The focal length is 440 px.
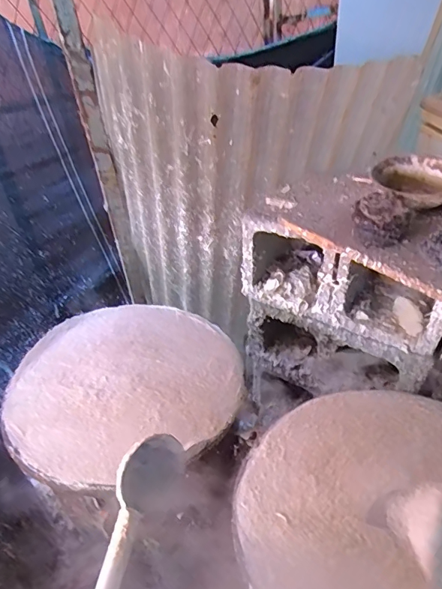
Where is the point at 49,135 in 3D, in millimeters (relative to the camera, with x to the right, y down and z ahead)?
(-532, -489, 1385)

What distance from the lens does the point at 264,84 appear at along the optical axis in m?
0.805

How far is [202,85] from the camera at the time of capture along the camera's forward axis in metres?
0.826

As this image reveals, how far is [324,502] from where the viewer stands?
1.675 ft

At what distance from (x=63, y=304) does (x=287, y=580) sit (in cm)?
140.7

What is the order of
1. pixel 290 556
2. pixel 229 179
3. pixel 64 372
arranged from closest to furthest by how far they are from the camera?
pixel 290 556
pixel 64 372
pixel 229 179

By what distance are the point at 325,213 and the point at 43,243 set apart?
1.121m

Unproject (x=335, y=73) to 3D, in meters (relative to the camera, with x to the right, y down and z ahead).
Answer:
(0.202, -0.388, 0.826)

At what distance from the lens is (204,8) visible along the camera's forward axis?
4.970 ft

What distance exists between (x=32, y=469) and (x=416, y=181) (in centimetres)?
77.7

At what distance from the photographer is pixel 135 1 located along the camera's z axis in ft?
4.713

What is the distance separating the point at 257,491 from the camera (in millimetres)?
538

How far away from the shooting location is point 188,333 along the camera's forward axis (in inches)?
30.69

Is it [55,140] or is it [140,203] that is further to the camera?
[55,140]

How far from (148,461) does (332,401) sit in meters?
0.296

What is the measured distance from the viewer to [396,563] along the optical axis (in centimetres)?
45.2

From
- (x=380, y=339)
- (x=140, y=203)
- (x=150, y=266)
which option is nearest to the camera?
(x=380, y=339)

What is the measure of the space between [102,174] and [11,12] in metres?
0.699

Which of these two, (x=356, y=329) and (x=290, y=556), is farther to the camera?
(x=356, y=329)

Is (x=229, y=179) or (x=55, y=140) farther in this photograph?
(x=55, y=140)

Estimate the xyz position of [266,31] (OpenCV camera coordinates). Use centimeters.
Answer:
(14.8, -88.3, 157.5)

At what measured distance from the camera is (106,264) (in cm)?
161.0

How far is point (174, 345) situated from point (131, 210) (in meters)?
0.537
